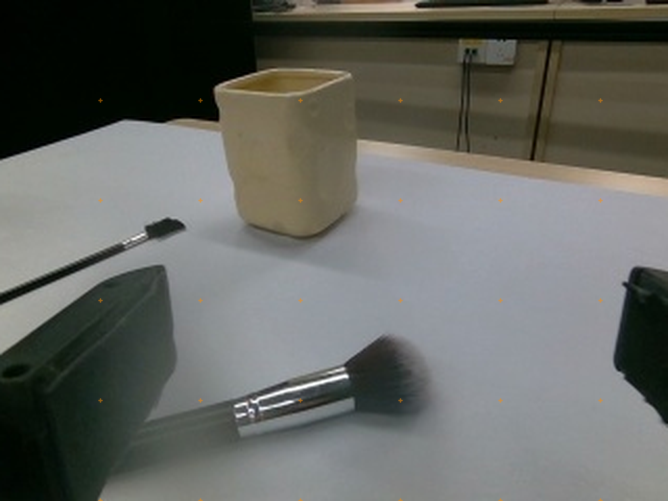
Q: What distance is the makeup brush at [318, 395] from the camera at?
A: It's about 199 millimetres away.
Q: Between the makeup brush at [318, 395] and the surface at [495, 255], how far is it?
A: The distance is about 173 millimetres.
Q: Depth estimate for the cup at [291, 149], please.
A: The camera is 304 millimetres from the cup at [291, 149].
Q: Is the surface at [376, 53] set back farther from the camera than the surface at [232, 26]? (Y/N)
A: Y
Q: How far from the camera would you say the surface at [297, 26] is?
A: I'd say 1277 millimetres.
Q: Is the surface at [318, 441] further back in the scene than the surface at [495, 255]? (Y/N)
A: N
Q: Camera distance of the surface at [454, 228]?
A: That's 346 millimetres.
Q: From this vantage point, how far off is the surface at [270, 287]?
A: I'd estimate 297 millimetres.
